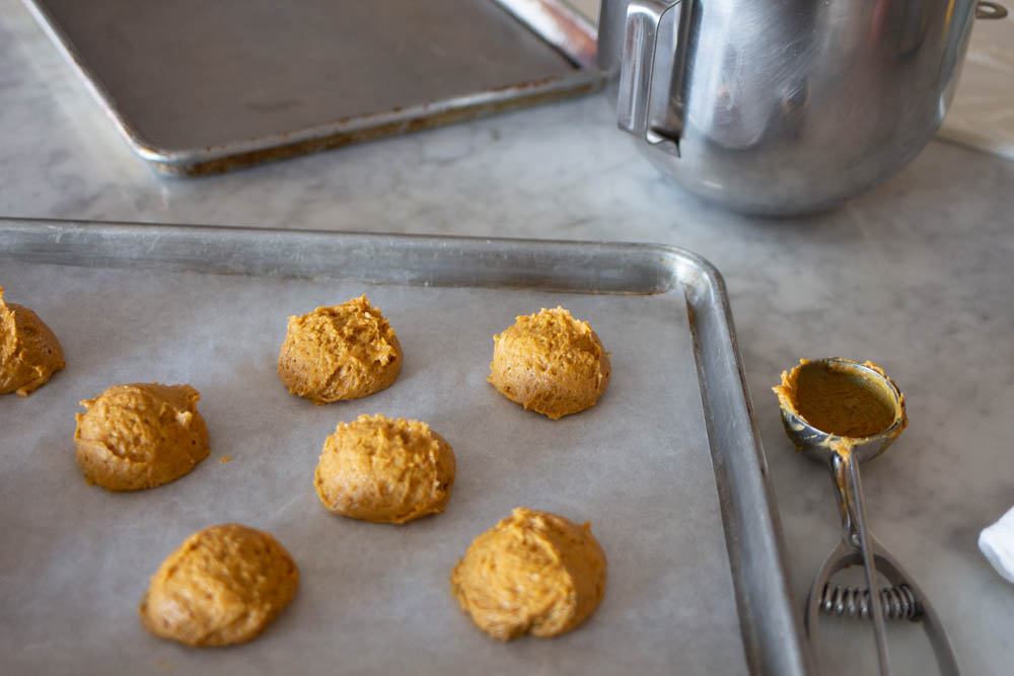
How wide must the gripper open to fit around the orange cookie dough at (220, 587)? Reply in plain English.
Somewhere near 53 millimeters.
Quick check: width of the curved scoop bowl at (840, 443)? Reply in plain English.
Close to 43 millimeters.
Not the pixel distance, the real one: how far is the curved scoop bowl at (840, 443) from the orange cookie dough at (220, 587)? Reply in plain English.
roughly 219 millimeters
